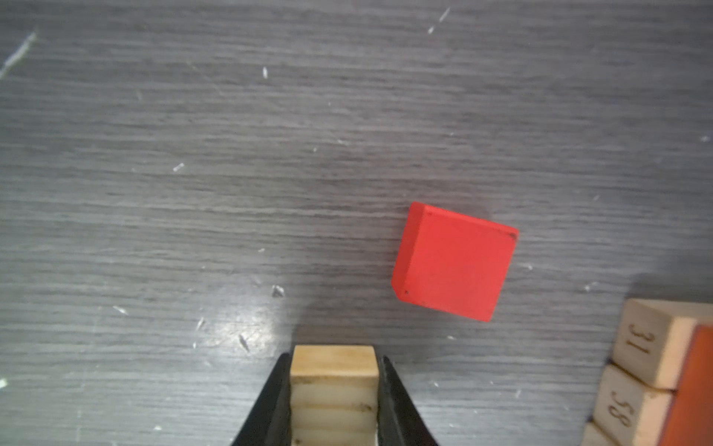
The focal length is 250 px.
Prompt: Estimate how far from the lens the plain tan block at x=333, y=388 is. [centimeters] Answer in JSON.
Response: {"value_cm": 7.8}

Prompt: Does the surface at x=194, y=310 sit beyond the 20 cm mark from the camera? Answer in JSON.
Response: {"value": false}

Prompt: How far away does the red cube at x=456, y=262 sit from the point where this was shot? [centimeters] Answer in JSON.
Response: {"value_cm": 7.4}

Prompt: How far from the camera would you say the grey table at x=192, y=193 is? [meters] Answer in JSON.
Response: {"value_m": 0.089}

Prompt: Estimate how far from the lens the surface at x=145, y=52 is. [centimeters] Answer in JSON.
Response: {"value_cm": 8.2}

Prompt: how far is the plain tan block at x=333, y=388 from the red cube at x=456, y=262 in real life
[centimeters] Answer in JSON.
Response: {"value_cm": 5.3}

